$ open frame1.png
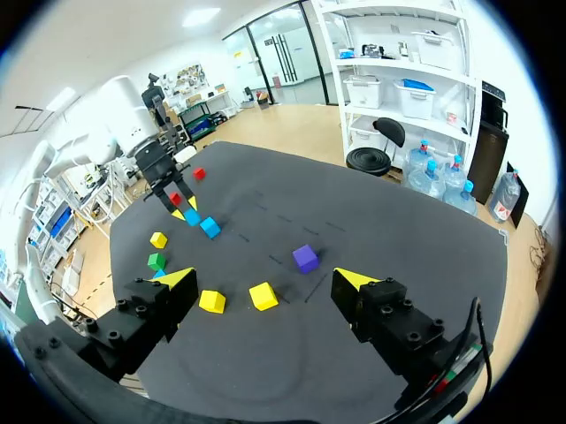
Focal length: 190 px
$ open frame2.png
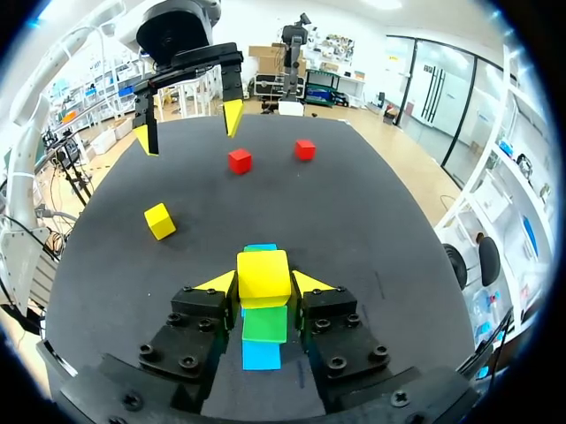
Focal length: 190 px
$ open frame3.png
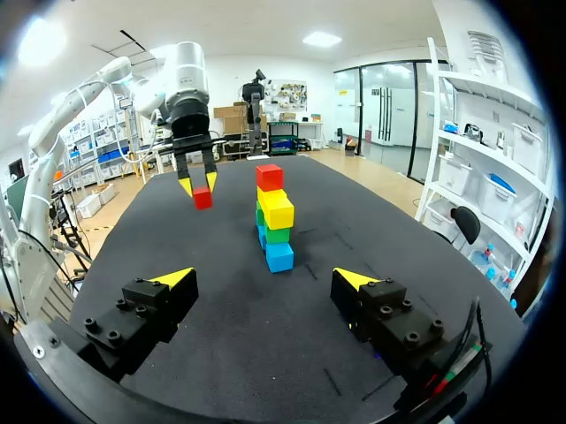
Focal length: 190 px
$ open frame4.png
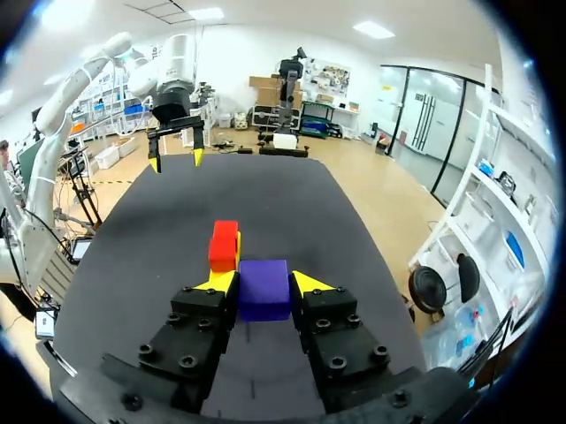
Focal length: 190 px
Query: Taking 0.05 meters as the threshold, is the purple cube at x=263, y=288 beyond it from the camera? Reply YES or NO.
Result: YES.
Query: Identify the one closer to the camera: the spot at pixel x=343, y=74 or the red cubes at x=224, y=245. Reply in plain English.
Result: In the comparison between the spot at pixel x=343, y=74 and the red cubes at x=224, y=245, the closer to the camera is the red cubes at x=224, y=245.
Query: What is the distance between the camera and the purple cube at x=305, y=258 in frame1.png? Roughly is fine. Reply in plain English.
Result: From the lens, the purple cube at x=305, y=258 in frame1.png is about 0.27 meters away.
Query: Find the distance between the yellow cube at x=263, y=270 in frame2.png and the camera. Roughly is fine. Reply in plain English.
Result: The camera sees the yellow cube at x=263, y=270 in frame2.png at a depth of 0.11 meters.
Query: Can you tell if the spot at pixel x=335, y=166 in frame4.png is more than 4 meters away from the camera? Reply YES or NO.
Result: NO.
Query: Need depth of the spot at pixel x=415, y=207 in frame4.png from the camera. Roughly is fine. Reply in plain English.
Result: Relative to the camera, the spot at pixel x=415, y=207 in frame4.png sits at a depth of 1.99 meters.
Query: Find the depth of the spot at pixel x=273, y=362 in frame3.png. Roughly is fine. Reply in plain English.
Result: The camera sees the spot at pixel x=273, y=362 in frame3.png at a depth of 0.13 meters.
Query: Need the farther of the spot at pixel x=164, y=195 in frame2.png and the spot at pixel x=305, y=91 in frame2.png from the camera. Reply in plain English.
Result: From the camera's viewpoint, the farther of the spot at pixel x=164, y=195 in frame2.png and the spot at pixel x=305, y=91 in frame2.png is the spot at pixel x=305, y=91 in frame2.png.
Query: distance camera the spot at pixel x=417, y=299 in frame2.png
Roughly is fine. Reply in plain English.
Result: The distance from the camera to the spot at pixel x=417, y=299 in frame2.png is 0.17 meters.
